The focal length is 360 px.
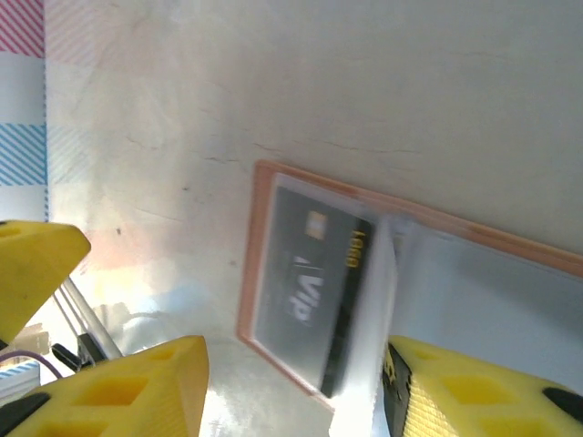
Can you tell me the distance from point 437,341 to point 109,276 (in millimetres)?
318

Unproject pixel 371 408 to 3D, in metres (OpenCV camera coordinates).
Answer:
(0.035, 0.079, 0.148)

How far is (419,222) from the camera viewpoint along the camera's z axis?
0.13 meters

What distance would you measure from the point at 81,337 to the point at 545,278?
0.46m

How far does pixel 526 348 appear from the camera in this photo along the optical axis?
11.1 centimetres

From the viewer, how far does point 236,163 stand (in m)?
0.20

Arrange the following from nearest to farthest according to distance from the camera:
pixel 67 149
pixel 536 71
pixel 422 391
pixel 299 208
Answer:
pixel 422 391, pixel 536 71, pixel 299 208, pixel 67 149

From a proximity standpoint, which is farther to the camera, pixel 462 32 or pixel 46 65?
pixel 46 65

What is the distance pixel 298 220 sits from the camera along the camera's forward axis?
171 millimetres

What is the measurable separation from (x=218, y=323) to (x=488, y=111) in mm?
188

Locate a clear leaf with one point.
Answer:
[382,301]

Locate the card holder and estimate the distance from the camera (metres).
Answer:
[250, 274], 0.200 metres

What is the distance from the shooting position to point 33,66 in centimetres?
44.5

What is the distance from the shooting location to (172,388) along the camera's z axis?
0.07m

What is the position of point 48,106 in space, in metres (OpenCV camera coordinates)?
(-0.285, -0.136, 0.424)

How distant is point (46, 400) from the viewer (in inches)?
2.44

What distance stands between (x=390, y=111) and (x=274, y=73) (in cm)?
6.5

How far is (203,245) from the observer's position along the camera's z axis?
22.9 cm

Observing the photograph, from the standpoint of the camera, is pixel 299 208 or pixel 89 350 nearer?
pixel 299 208
